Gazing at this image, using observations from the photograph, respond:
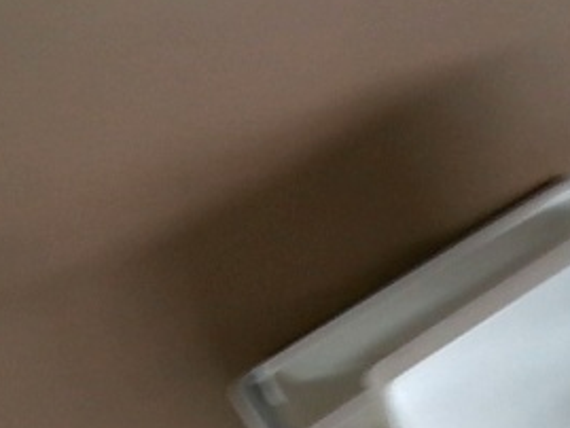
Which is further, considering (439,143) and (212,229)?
(439,143)

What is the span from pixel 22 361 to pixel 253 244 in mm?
137

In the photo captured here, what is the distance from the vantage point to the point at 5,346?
16.33 inches

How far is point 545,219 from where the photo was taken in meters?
0.53

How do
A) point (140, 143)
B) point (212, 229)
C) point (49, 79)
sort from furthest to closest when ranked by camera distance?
1. point (212, 229)
2. point (140, 143)
3. point (49, 79)

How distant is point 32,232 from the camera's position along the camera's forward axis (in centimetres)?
40.3

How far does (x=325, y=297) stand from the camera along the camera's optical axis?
1.623ft

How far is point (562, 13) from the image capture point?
0.50m

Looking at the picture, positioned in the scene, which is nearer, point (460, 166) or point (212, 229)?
point (212, 229)

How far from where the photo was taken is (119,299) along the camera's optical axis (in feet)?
1.43

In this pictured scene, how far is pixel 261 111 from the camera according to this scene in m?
0.44

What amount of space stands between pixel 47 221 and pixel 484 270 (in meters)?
0.26

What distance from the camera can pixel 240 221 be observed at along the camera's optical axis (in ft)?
1.48

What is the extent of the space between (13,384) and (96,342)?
0.154 feet

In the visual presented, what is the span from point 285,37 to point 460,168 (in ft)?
0.48

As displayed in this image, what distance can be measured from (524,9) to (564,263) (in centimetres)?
21.9

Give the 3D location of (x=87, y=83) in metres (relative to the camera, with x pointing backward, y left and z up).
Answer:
(-0.393, 0.091, 0.059)

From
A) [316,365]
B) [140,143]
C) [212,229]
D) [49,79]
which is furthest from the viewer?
[316,365]

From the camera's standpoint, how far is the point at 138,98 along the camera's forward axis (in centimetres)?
40.6

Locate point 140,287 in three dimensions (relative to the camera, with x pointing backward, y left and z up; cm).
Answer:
(-43.8, 7.6, -4.0)

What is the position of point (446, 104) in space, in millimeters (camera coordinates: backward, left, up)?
(-488, -94, 63)

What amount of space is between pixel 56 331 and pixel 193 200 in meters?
0.10

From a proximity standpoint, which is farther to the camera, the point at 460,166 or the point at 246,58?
the point at 460,166
